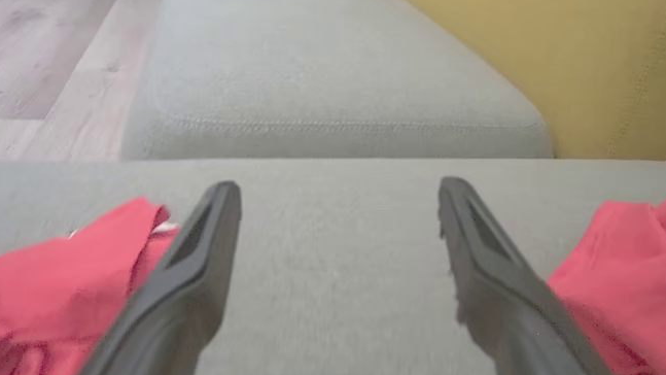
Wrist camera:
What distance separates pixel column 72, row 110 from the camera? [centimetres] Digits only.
121.4
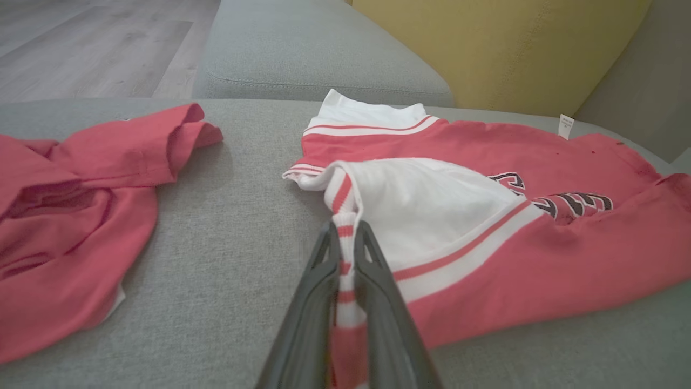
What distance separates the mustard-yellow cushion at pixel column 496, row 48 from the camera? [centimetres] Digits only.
54.1
